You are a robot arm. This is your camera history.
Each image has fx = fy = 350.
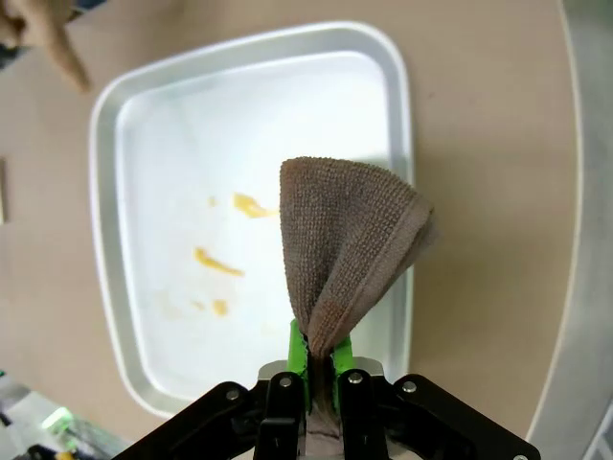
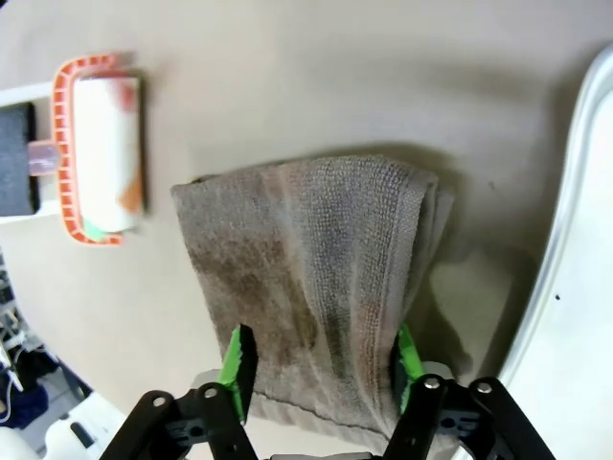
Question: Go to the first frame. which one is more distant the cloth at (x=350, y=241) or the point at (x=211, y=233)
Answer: The point at (x=211, y=233)

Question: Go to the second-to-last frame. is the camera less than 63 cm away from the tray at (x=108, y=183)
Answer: Yes

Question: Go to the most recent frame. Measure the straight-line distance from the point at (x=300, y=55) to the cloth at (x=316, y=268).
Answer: Around 9.3 cm

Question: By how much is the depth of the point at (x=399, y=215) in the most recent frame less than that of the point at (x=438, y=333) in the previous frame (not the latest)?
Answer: 13.9 cm

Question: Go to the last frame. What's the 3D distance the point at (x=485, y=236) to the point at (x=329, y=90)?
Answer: Around 8.9 cm

